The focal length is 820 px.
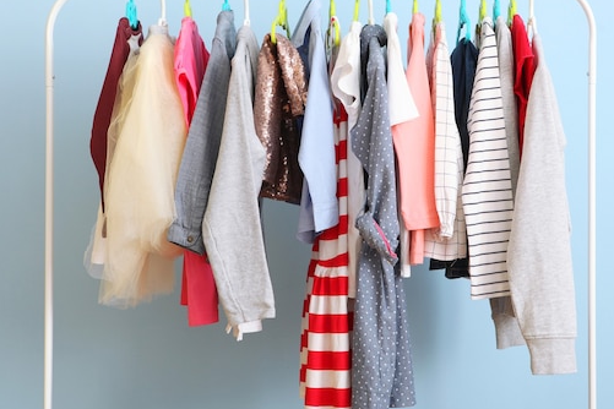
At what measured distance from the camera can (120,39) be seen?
1892 mm

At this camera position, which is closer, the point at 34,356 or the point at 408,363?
the point at 408,363

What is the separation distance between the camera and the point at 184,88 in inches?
72.1

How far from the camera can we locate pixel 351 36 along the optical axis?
6.11 ft

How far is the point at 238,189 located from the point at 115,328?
0.97m

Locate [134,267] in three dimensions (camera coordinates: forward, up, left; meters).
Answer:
(1.80, -0.14, 0.38)

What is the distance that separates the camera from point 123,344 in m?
2.53

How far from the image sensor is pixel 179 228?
177cm

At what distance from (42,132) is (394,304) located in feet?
4.23

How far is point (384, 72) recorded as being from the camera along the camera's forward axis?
1824mm

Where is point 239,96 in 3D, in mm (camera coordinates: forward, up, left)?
(1767, 233, 144)

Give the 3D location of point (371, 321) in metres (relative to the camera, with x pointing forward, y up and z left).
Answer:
(1.82, -0.26, -0.14)

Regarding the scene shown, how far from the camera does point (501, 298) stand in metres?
1.94

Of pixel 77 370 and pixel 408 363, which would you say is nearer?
pixel 408 363

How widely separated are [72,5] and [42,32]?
124mm

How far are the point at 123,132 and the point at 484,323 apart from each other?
4.38 feet

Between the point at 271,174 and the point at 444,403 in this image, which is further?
the point at 444,403

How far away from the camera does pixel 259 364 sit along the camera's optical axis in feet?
8.32

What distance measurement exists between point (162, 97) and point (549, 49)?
4.32 feet

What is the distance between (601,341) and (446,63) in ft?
3.88

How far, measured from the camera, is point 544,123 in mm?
1769
